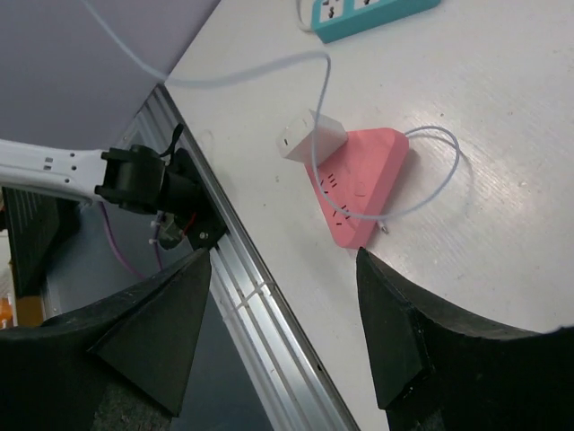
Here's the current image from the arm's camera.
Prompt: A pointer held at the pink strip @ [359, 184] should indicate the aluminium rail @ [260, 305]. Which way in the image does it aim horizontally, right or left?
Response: Left

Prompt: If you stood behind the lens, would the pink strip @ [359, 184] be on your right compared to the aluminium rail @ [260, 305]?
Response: Yes

